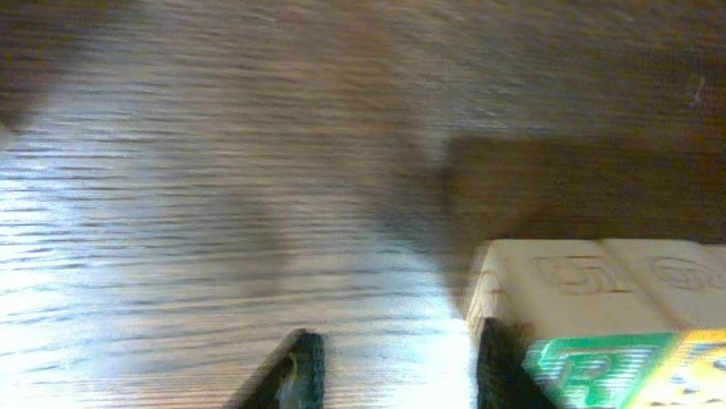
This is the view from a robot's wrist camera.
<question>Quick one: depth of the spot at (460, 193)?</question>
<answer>0.095 metres</answer>
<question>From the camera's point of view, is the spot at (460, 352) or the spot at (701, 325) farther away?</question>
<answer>the spot at (460, 352)</answer>
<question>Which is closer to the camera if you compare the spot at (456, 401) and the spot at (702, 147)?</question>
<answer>the spot at (702, 147)</answer>
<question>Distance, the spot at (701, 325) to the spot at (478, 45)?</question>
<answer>0.072 metres</answer>
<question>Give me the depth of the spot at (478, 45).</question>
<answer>0.078 metres</answer>
